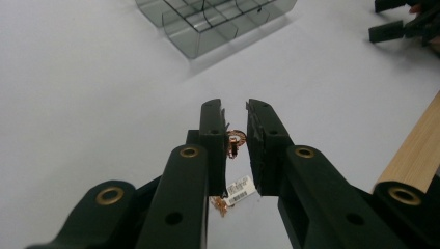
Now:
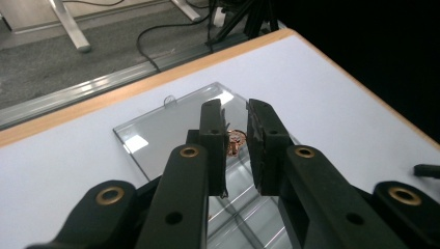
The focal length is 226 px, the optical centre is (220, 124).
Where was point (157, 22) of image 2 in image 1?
out of view
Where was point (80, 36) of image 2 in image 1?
out of view
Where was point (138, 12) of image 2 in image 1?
out of view
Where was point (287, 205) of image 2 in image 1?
on the gripper
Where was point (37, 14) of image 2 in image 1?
out of view
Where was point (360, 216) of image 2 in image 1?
on the gripper
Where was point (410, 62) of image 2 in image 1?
out of view
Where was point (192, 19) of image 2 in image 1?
out of view
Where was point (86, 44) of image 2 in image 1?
out of view
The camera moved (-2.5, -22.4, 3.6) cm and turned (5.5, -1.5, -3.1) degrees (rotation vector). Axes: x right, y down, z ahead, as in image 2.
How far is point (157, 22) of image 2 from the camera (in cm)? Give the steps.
Match in image 1: out of view, so can't triangulate
Depth by eye ≈ 149.4 cm
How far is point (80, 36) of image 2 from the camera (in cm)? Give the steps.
Match in image 1: out of view, so can't triangulate
Depth by eye ≈ 121.9 cm
